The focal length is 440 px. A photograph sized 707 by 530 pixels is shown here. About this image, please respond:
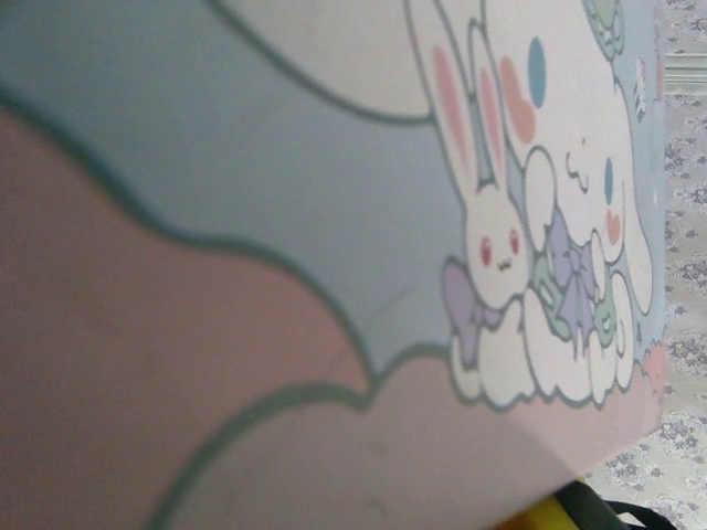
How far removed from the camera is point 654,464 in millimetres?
602

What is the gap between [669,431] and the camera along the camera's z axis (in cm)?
60.3

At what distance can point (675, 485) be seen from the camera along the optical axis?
0.591m

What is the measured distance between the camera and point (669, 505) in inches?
23.20

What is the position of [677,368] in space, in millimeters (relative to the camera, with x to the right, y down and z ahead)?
(456, 147, 613)

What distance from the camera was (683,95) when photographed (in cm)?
66.9

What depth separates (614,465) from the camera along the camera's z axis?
0.616m

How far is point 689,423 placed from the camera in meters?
0.598

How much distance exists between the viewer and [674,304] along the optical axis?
628mm

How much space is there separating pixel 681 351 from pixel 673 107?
376 mm

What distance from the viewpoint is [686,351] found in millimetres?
614

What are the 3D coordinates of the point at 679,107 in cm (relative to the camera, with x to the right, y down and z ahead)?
(50.0, -24.6, 66.7)

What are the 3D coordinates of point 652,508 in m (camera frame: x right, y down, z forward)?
(0.406, 0.336, 0.594)
